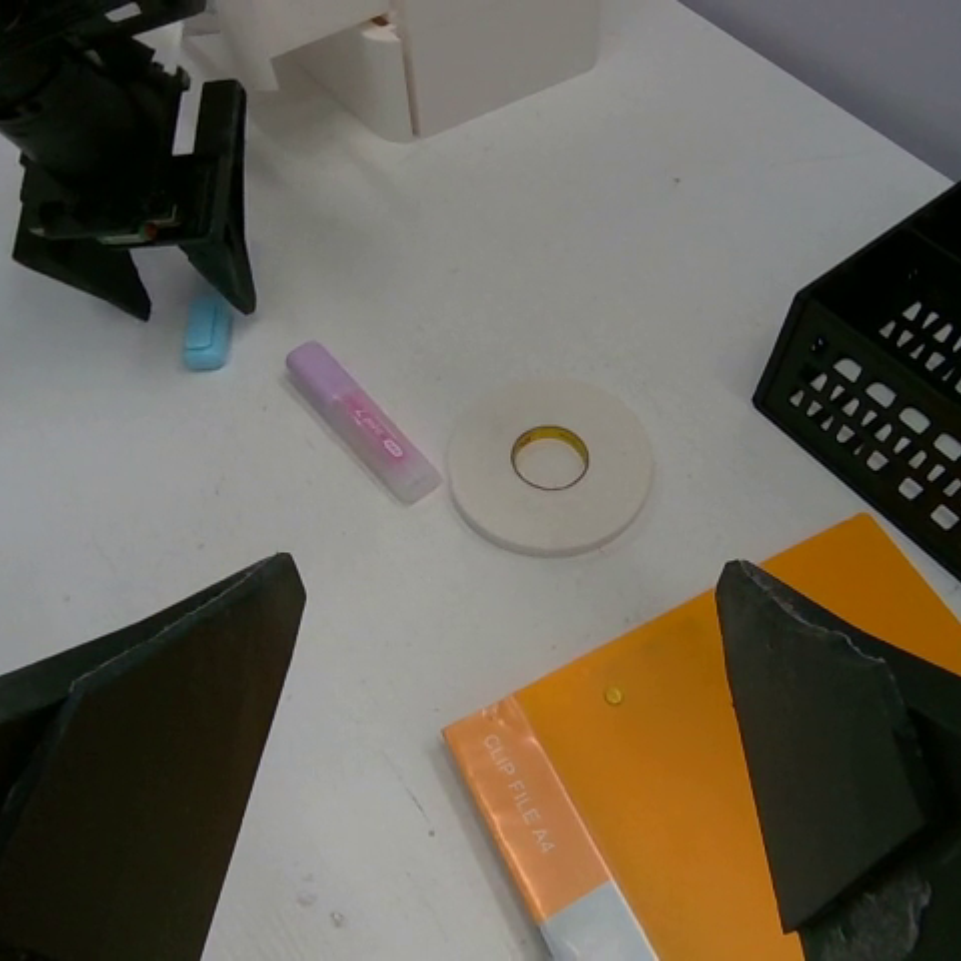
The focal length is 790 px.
**Fingertips to the pink highlighter: how far? Give it in inches.**
12.5 in

**How far forward is the tape roll, measured from the fingertips along where the gripper points? Give it in inches.**
6.5 in

**Do you know how far the fingertips are from the orange folder? Give it in inches.**
8.4 in

**The tape roll - right of the hand or not? (Y/N)**
Y

